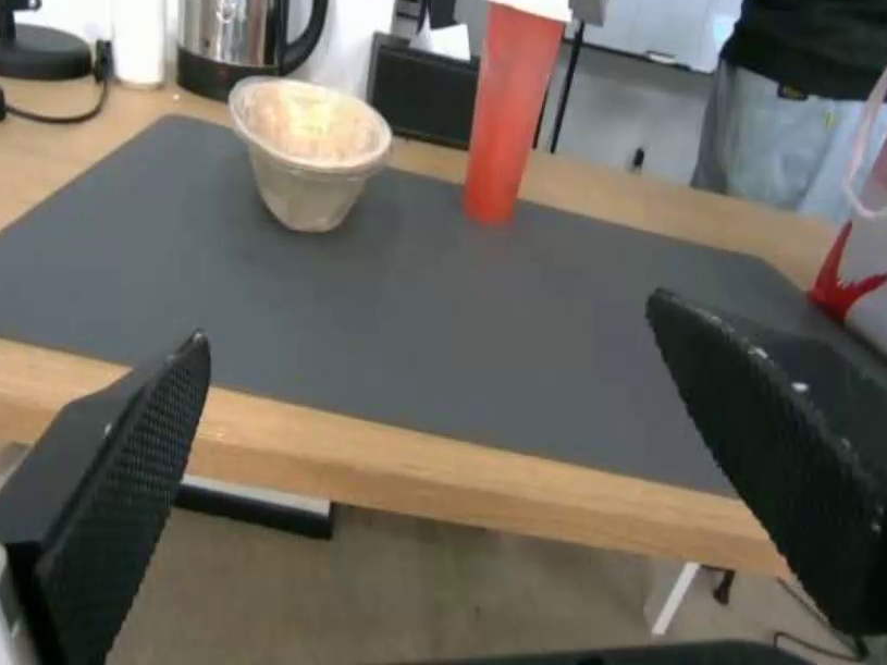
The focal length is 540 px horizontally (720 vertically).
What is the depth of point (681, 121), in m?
3.106
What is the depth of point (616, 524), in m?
0.295
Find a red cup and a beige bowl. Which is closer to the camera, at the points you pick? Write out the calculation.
Red cup: at (521, 42), depth: about 51.3 cm
Beige bowl: at (315, 138), depth: about 58.1 cm
Compare the depths: 51.3 < 58.1
Closer to the camera: red cup
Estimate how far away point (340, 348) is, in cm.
36.3
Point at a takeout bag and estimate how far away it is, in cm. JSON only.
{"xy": [859, 287], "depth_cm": 57.1}
